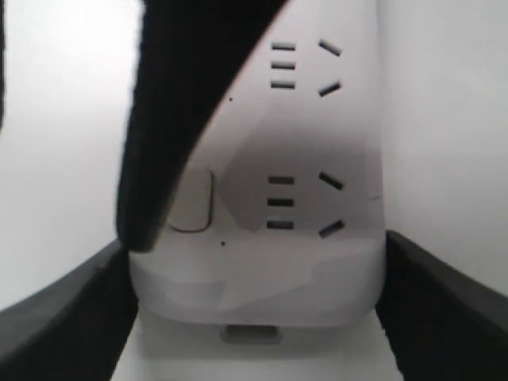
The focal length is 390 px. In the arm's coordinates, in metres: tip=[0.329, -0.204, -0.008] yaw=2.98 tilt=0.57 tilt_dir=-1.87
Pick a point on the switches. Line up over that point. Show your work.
Switches: at (191, 202)
Where the gripper would land: (257, 277)
Gap right in the picture ≈ -0.019 m
Gap up in the picture ≈ 0.020 m
Picture right, in the arm's axes = (cos(yaw), sin(yaw)) = (cos(2.98), sin(2.98)) = (-0.987, 0.161)
Picture up, in the arm's axes = (-sin(yaw), cos(yaw)) = (-0.161, -0.987)
Move = gap right × picture right + gap up × picture up = -0.019 × (-0.987, 0.161) + 0.020 × (-0.161, -0.987) = (0.016, -0.023) m
Target = tip + move = (0.329, -0.204) + (0.016, -0.023) = (0.345, -0.227) m
Length of the move = √(0.016² + (-0.023)²) = 0.028 m
Already lined up (within 0.02 m)? 0.028 ≥ 0.02, so no
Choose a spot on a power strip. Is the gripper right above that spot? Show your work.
Power strip: at (317, 159)
Where the gripper would land: (257, 277)
Gap right in the picture ≈ 0.015 m
Gap up in the picture ≈ 0.033 m
Picture right, in the arm's axes = (cos(yaw), sin(yaw)) = (cos(2.98), sin(2.98)) = (-0.987, 0.161)
Picture up, in the arm's axes = (-sin(yaw), cos(yaw)) = (-0.161, -0.987)
Move = gap right × picture right + gap up × picture up = 0.015 × (-0.987, 0.161) + 0.033 × (-0.161, -0.987) = (-0.020, -0.030) m
Target = tip + move = (0.329, -0.204) + (-0.020, -0.030) = (0.309, -0.234) m
Length of the move = √((-0.020)² + (-0.030)²) = 0.036 m
Lined up (within 0.02 m)? 0.036 ≥ 0.02, so no
